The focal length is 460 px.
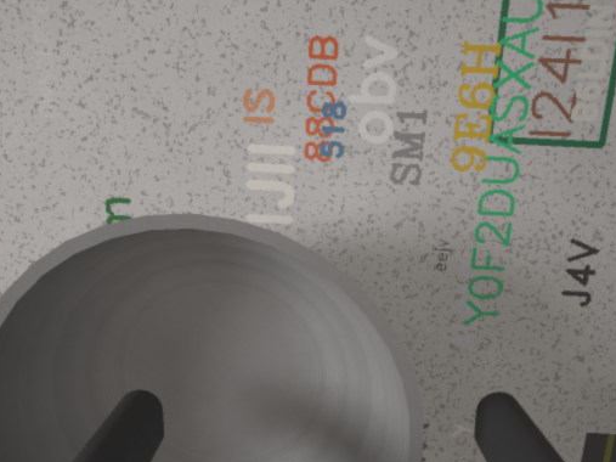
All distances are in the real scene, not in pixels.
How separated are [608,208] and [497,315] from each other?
3.9 centimetres

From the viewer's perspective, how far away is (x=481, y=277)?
0.12m

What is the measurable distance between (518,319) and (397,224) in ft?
0.14

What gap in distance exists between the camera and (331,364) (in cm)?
12.1

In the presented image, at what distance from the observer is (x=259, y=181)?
119 mm

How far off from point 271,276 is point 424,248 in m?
0.04

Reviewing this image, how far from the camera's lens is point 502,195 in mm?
117

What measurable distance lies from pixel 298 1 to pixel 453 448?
0.422ft

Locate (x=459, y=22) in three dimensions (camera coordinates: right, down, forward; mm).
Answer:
(36, -50, 109)

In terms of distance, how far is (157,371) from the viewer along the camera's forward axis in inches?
4.98

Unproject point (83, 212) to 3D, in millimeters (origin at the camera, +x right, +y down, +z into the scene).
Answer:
(-59, -5, 122)

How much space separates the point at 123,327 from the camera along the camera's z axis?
0.12 metres

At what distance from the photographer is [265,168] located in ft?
0.39

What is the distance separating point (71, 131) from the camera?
11.8cm
